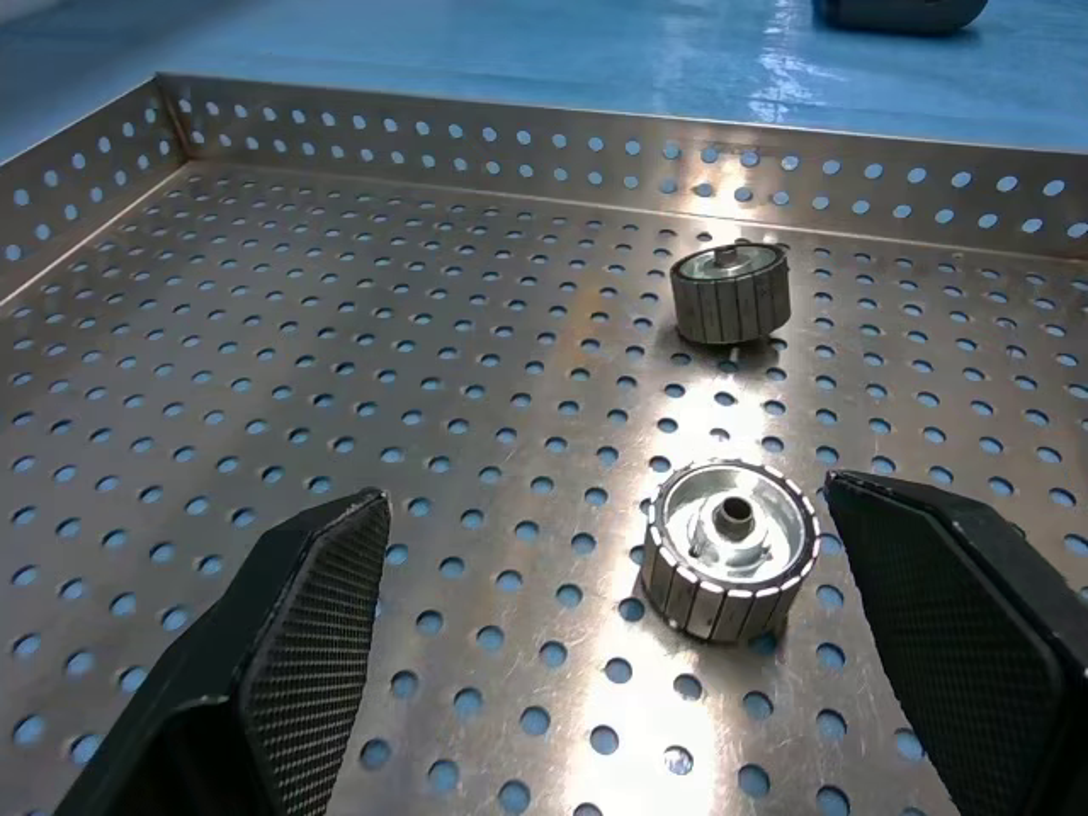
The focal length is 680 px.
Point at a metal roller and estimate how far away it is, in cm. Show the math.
Pixel: (731, 531)
Endpoints: (717, 641), (743, 461)
Apparent size = sqrt((743 - 717)^2 + (641 - 461)^2) = 182 px
True size ≈ 4.8 cm
Depth = focal length * true size / apparent size = 680 * 4.8 / 182 = 17.9 cm
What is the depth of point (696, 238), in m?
0.30
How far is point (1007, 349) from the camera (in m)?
0.25
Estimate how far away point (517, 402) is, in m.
0.24
